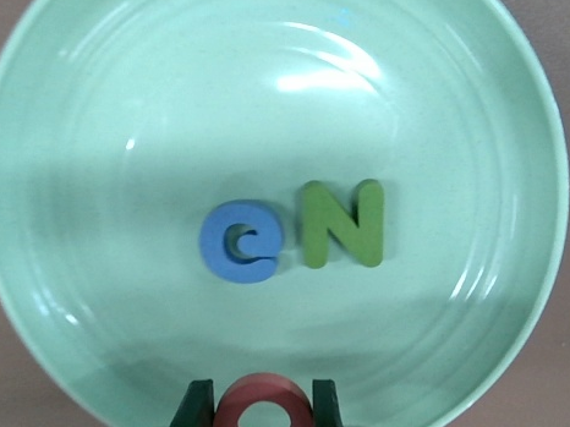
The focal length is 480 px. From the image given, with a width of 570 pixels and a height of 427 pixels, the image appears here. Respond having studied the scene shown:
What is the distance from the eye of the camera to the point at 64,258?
182 mm

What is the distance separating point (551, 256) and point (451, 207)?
0.121 ft

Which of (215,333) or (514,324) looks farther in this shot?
(215,333)

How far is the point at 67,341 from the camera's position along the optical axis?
17.9 cm

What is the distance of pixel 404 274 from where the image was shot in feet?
0.593

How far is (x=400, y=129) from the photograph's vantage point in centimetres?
16.9

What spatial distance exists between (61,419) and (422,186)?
0.186 metres

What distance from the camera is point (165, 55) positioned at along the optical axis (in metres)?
0.169

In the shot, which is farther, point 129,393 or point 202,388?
point 129,393

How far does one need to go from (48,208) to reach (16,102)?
4.0cm

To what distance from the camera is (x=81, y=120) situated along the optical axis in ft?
0.572

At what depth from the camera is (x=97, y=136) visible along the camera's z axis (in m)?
0.177

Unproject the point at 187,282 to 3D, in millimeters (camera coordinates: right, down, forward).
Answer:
(-39, 27, 188)

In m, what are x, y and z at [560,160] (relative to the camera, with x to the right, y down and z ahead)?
(0.086, -0.016, 0.146)

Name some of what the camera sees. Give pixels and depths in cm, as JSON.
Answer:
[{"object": "mint plate", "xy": [59, 98], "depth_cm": 16.8}]

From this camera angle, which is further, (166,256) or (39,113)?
(166,256)

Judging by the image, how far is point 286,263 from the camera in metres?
0.183
